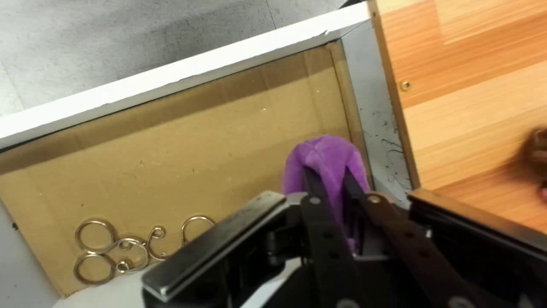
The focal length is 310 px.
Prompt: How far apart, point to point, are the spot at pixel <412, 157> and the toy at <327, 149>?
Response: The distance is about 3.6 in.

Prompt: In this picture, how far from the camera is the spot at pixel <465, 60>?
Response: It's 8.5 in away.

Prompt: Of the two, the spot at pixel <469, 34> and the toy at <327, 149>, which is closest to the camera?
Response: The toy at <327, 149>.

